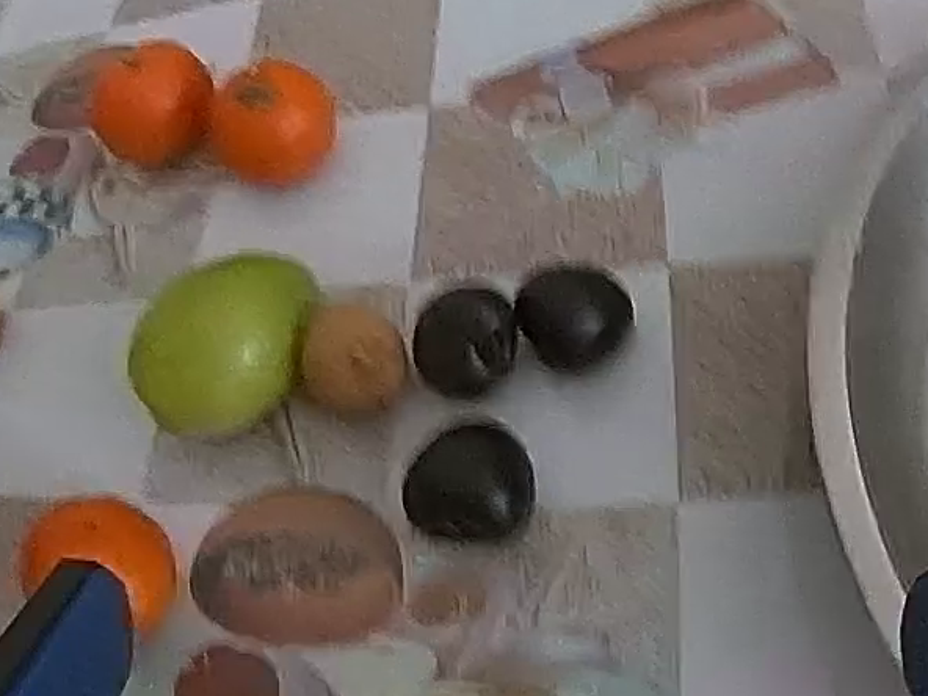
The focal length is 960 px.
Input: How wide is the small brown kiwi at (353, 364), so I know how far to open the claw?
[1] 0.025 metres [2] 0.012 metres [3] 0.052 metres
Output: 1
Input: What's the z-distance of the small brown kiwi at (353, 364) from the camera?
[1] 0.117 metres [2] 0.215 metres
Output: 2
